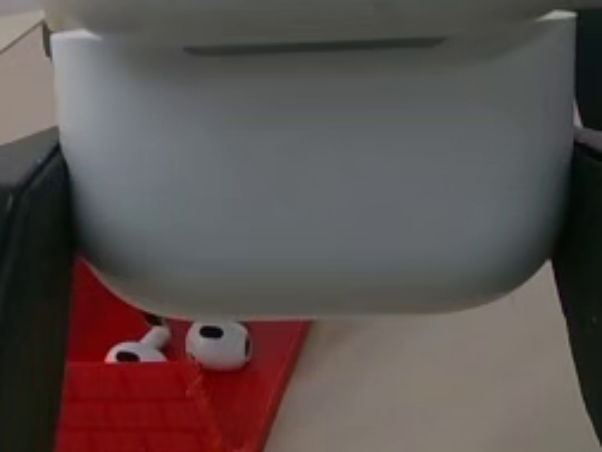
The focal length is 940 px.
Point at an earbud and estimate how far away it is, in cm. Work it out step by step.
Pixel: (217, 343)
Edge pixels: (186, 346), (251, 346)
Span in pixels = 251 − 186 = 65 px
Actual span ≈ 1.7 cm
Depth = focal length × actual span / span in pixels = 940 × 1.7 / 65 = 24.6 cm
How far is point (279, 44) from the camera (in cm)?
8.1
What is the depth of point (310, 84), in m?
0.082
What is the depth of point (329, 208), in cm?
8.5
